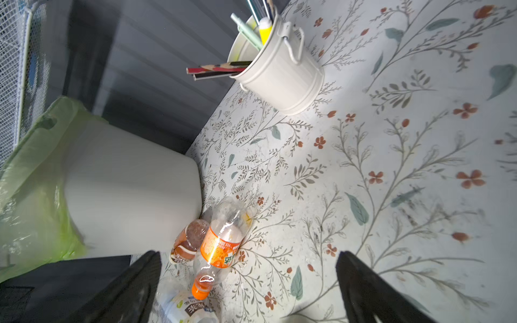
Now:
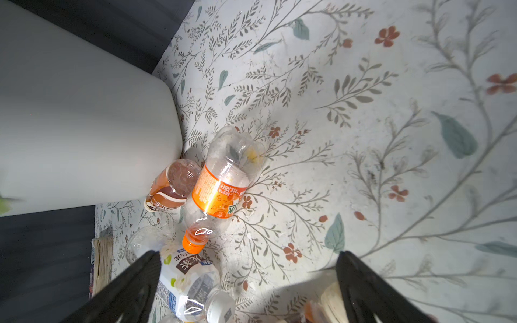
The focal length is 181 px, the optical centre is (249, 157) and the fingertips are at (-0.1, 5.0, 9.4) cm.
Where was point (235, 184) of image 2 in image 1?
[233, 240]
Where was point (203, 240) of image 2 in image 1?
[207, 287]
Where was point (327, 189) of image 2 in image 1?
[291, 246]
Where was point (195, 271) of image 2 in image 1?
[198, 315]
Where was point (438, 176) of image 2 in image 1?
[351, 237]
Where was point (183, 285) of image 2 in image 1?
out of view
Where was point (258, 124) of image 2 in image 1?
[251, 194]
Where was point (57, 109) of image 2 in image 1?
[124, 187]
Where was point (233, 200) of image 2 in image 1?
[227, 253]
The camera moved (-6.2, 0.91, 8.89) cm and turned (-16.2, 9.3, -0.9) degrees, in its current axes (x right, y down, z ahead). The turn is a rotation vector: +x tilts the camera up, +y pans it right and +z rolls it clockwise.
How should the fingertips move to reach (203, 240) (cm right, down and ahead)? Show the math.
Match in image 1: (207, 287)
Lens distortion: small
Corrected for the turn = (207, 287) rotated by (16.2, -9.3, 0.9) degrees = (181, 224)
Disparity in x = 181 - 203 = -22 px
Pixels from centre = 181 - 249 = -68 px
Depth = (focal length * move right - pixels from centre * move ahead) / disparity = (181 * (-6.2) - (-68) * 8.89) / (-22) = (-1122.2 - (-604.52)) / (-22) = -517.68 / (-22) = 23.5 cm
Right of the camera: about -5.9 cm
Down from the camera: about 10.0 cm
Offset = (right, down, depth) - fingertips = (-5.9, 10.0, 23.5) - (-0.1, 5.0, 9.4) = (-5.8, 5.0, 14.1) cm
Between the fingers? no
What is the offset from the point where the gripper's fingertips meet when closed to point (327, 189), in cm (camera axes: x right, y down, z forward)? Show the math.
Match in image 1: (291, 246)
Lens distortion: small
Corrected for the turn = (291, 246) rotated by (16.2, -9.3, 0.9) degrees = (258, 188)
Disparity in x = 258 - 327 = -69 px
Pixels from centre = 258 - 249 = 9 px
Depth = (focal length * move right - pixels from centre * move ahead) / disparity = (181 * (-6.2) - 9 * 8.89) / (-69) = (-1122.2 - 80.01) / (-69) = -1202.21 / (-69) = 17.4 cm
Right of the camera: about 7.6 cm
Down from the camera: about 2.8 cm
Offset = (right, down, depth) - fingertips = (7.6, 2.8, 17.4) - (-0.1, 5.0, 9.4) = (7.7, -2.2, 8.0) cm
Between the fingers? no
